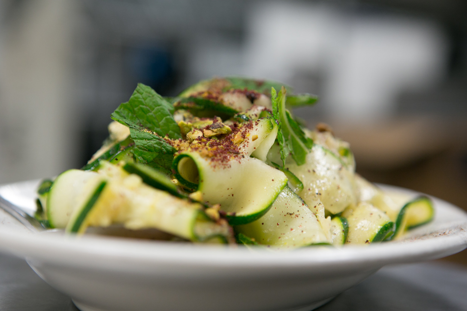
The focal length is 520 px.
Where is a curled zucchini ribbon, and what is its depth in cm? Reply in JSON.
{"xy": [236, 174], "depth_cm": 21.8}
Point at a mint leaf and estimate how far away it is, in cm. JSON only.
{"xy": [278, 122], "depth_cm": 23.8}
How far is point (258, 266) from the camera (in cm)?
15.5
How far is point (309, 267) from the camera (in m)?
0.16
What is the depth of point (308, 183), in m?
0.26
